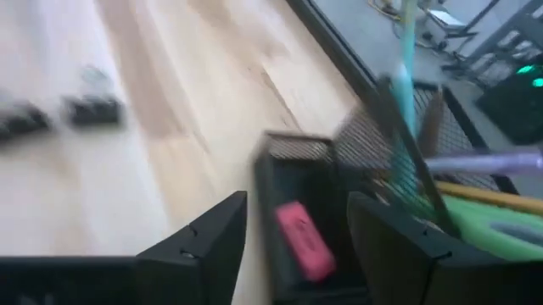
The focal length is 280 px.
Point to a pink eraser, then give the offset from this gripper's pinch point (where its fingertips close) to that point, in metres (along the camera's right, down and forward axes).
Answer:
[300, 242], offset (0.009, 0.041, 0.074)

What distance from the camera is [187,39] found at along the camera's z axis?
255 millimetres

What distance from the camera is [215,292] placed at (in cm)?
6.7

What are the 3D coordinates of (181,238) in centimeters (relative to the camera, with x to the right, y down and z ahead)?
(-2.2, 2.1, 6.6)

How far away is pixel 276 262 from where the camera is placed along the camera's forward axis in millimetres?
172

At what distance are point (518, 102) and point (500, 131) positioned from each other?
216 mm

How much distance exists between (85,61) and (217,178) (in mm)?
136

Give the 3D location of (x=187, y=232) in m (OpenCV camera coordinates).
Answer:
(-0.021, 0.020, 0.070)

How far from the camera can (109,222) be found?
0.513 ft

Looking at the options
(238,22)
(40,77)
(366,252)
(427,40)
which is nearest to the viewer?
(366,252)

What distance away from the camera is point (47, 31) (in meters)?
0.208

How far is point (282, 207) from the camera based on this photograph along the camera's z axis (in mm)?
197

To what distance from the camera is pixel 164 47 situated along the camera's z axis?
240 mm

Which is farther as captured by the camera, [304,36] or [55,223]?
[304,36]

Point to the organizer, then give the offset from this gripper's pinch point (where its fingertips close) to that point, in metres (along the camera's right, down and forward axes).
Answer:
(356,161), offset (0.047, -0.013, 0.078)

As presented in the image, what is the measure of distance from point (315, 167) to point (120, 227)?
143mm

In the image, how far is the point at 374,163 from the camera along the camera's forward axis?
0.172 m

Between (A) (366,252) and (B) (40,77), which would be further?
(B) (40,77)

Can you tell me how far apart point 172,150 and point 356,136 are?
12.8cm
